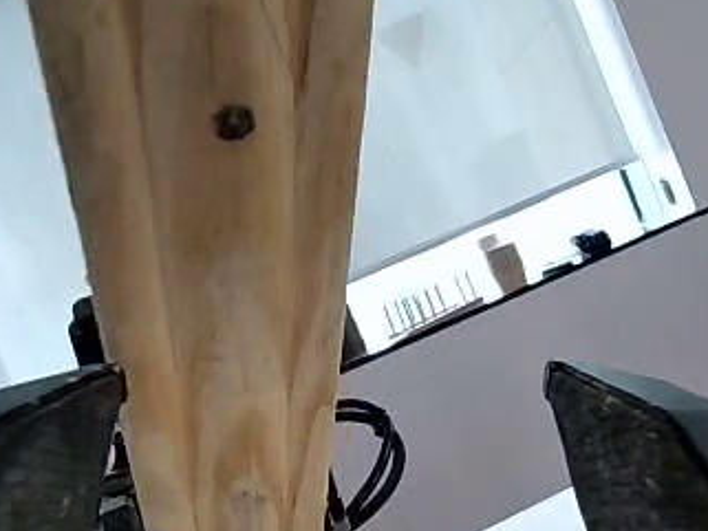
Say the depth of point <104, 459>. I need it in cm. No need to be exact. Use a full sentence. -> The camera sees point <104, 459> at a depth of 9cm.
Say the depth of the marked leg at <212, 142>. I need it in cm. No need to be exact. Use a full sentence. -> The camera sees the marked leg at <212, 142> at a depth of 10cm.
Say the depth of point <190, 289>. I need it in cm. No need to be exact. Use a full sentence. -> The camera sees point <190, 289> at a depth of 10cm.
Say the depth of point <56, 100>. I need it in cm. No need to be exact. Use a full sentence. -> The camera sees point <56, 100> at a depth of 9cm.
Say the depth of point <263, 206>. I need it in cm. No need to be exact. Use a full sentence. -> The camera sees point <263, 206> at a depth of 10cm.
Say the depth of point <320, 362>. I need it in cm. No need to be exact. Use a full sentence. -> The camera sees point <320, 362> at a depth of 13cm.
